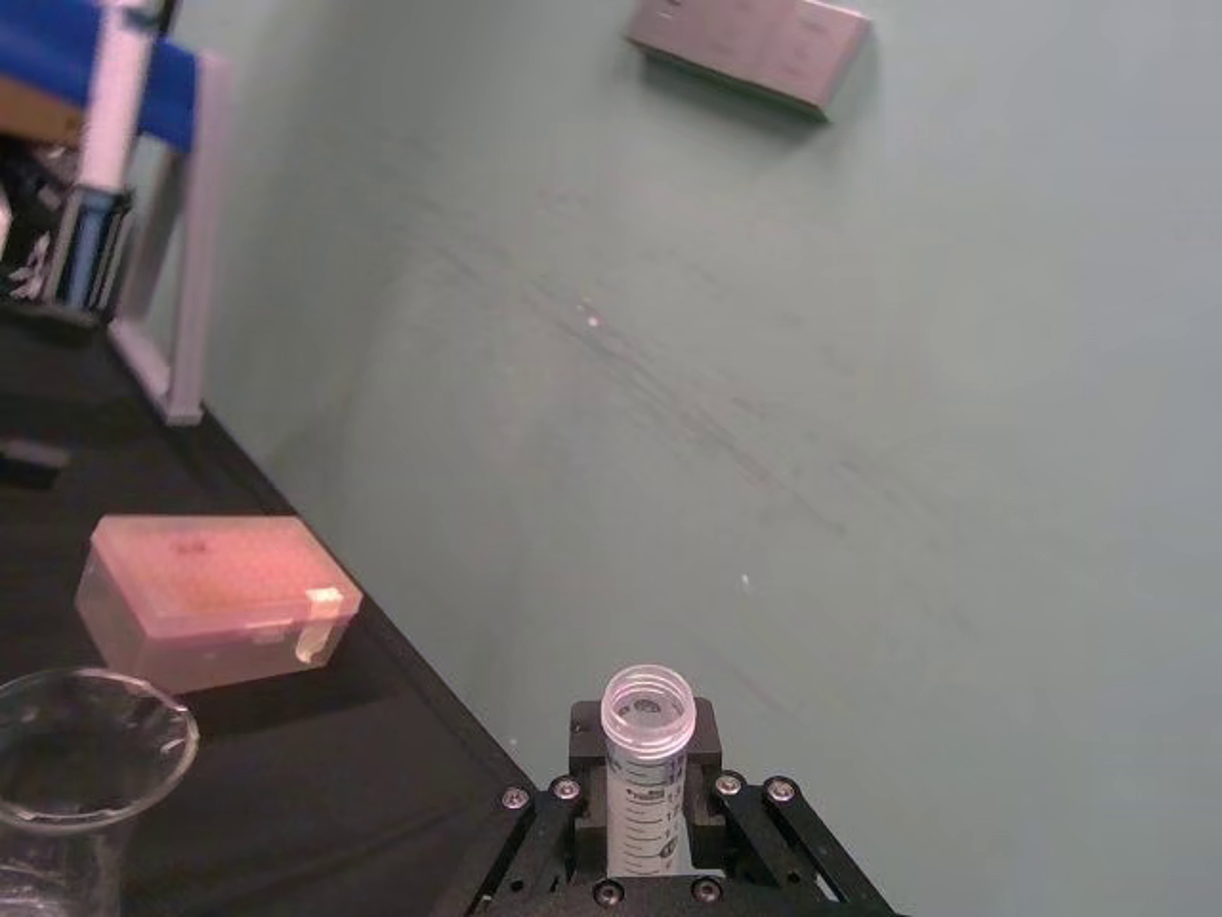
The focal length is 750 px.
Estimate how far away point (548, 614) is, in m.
0.874
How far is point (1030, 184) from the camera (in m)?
0.618
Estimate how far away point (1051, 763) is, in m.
0.598
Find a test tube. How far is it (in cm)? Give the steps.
Position in the image: (646, 698)
Opposite edges: (608, 770), (684, 770)
Apparent span = 684 - 608 = 76 px
Actual span ≈ 1.4 cm
Depth = focal length · actual span / apparent span = 750 · 1.4 / 76 = 13.8 cm
